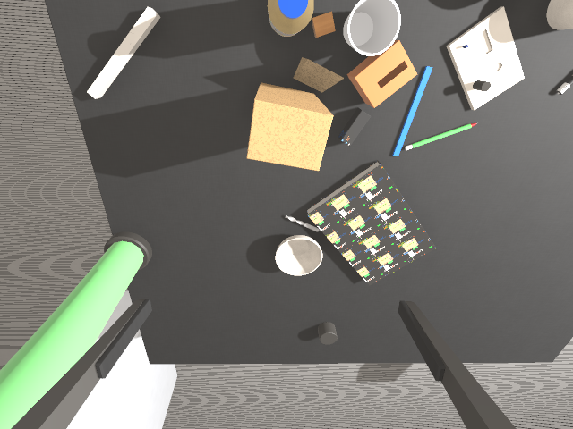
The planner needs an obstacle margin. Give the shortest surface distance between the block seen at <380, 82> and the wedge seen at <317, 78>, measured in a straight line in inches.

1.0 inches.

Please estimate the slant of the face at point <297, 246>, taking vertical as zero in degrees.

90°.

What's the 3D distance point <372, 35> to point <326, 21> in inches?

3.0 inches.

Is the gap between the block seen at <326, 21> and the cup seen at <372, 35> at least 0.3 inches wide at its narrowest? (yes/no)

Yes.

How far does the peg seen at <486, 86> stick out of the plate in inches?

0.9 inches.

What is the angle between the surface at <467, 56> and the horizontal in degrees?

0°.

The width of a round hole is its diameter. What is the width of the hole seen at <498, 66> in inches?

0.5 inches.

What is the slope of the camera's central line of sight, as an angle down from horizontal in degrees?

60°.

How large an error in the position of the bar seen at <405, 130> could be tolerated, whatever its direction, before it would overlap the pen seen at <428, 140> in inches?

0.2 inches.

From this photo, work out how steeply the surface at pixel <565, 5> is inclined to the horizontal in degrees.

89°.

